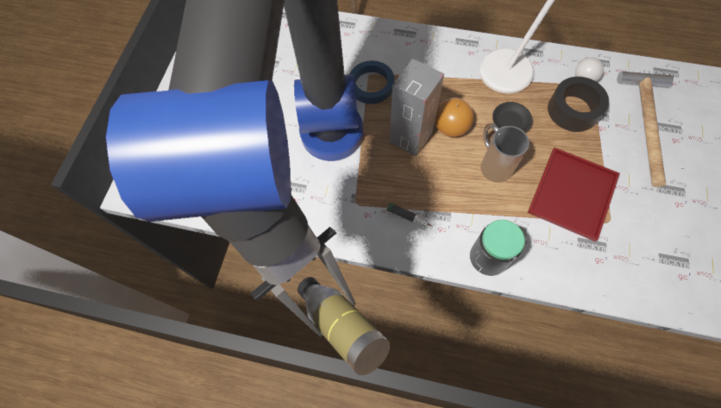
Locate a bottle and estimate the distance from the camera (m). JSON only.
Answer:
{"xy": [344, 327], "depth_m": 0.527}

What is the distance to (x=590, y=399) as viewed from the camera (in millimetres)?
1440

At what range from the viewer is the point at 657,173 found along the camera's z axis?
0.919 meters

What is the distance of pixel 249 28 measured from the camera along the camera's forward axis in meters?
0.366

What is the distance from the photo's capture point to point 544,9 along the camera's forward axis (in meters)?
0.885

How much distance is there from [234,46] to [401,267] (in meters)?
0.609

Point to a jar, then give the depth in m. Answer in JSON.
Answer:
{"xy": [497, 247], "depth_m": 0.768}

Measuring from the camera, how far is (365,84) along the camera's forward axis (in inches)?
41.70

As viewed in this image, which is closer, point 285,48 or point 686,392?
point 285,48

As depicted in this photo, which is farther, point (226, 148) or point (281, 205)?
point (281, 205)

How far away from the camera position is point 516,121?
1.002m

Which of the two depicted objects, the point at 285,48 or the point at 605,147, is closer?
the point at 605,147

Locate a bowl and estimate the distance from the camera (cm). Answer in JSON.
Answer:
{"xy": [512, 116], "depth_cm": 100.7}

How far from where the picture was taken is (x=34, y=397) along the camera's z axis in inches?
59.03

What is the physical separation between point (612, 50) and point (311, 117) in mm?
1726

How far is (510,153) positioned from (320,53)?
1.498ft

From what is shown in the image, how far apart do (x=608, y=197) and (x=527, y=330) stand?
75.8 cm

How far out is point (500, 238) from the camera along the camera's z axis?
0.774m

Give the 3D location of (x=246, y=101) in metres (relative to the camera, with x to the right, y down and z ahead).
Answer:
(-0.084, -0.076, 0.333)

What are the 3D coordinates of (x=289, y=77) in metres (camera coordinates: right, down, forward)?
(-0.170, -0.302, 1.075)
